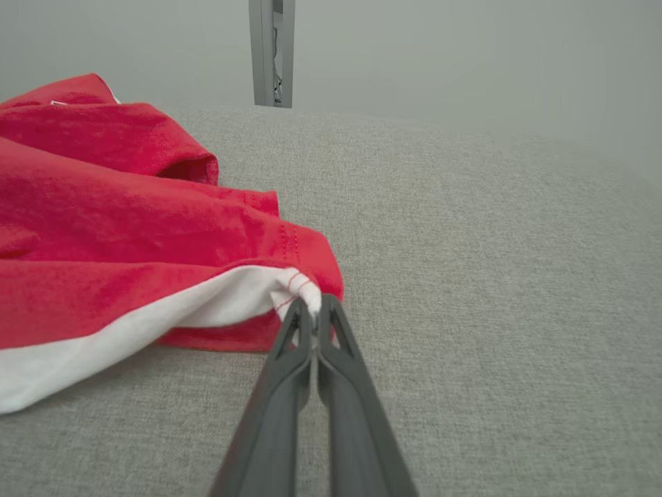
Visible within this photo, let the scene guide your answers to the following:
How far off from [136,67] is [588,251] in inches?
25.95

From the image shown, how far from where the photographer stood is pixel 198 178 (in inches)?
6.99

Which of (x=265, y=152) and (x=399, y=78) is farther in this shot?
(x=399, y=78)

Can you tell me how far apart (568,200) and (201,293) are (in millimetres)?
269

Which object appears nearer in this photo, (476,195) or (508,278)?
(508,278)

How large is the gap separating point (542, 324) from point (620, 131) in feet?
2.042

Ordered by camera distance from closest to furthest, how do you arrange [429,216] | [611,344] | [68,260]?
[68,260]
[611,344]
[429,216]

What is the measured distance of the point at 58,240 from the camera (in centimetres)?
12.1

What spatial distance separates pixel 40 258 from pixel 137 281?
0.044 meters

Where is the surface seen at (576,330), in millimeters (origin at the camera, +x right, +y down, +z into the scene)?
(115, 39, 168)

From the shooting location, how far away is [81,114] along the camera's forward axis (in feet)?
0.493

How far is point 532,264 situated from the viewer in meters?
0.197

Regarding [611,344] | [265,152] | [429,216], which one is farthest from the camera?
[265,152]

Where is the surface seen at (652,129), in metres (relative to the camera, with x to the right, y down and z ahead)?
(0.534, -0.198, 0.586)

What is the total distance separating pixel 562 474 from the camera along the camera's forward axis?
0.395 ft

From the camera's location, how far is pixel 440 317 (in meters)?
0.161

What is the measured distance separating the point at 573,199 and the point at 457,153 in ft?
0.298

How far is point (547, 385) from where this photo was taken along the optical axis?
0.144 metres

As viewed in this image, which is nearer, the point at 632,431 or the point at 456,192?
the point at 632,431

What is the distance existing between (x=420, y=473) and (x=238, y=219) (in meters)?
0.108

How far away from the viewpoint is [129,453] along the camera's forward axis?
0.103 m

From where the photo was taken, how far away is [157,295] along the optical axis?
0.110m

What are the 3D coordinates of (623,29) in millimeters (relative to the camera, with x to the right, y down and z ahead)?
(414, -311, 492)
